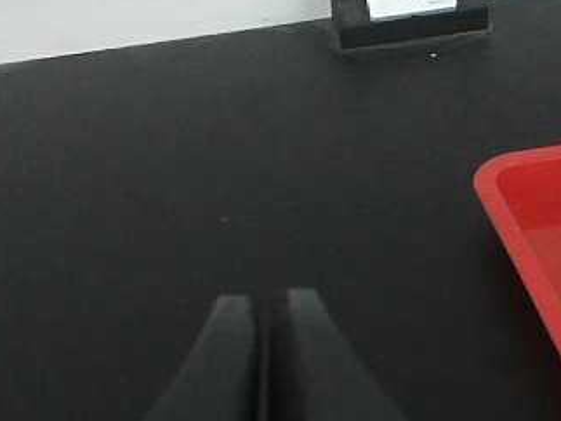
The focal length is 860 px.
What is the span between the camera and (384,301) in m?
0.522

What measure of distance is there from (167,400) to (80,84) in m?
0.790

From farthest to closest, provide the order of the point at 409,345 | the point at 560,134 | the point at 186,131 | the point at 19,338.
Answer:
the point at 186,131, the point at 560,134, the point at 19,338, the point at 409,345

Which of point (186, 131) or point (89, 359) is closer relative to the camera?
point (89, 359)

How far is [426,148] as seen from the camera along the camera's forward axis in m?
0.659

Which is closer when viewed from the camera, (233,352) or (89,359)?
(233,352)

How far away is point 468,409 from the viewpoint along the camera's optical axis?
44.9cm

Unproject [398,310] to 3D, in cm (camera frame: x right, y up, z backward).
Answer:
(7.0, -5.9, -51.4)

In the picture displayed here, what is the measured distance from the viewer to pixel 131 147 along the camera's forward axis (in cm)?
72.3

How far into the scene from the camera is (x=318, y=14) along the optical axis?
0.902 meters

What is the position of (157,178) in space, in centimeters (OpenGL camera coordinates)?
(-9.8, 2.6, -67.7)

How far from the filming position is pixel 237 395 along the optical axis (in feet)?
0.290

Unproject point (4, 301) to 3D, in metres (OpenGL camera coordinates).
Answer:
(-0.182, -0.060, -0.572)

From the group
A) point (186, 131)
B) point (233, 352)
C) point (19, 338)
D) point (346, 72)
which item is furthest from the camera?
point (346, 72)

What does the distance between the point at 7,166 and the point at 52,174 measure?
0.049m

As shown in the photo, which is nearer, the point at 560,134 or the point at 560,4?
the point at 560,134

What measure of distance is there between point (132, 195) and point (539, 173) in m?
0.299

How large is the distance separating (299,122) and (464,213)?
0.624ft

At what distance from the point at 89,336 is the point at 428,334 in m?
0.205

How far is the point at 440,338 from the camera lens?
1.608 feet

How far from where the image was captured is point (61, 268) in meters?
0.595

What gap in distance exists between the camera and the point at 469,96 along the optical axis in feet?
2.365

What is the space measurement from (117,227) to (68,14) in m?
0.354
